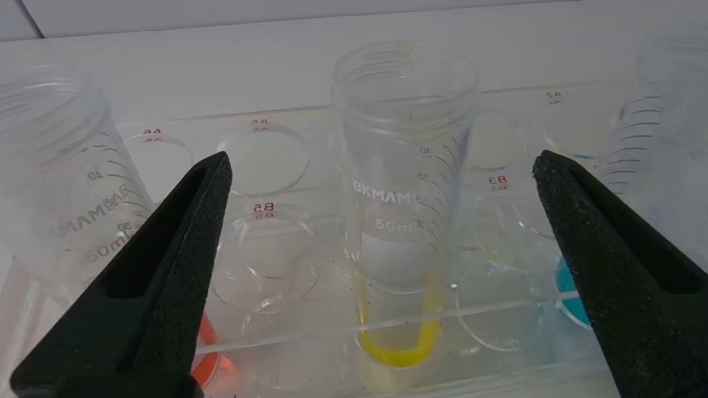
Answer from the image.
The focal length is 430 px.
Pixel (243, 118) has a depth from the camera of 0.238 metres.
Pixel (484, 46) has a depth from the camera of 0.278 metres.
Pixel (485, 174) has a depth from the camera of 0.220 metres.
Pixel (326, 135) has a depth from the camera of 0.231 metres.
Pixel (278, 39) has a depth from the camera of 0.277 metres.
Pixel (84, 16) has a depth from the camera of 0.275 metres.
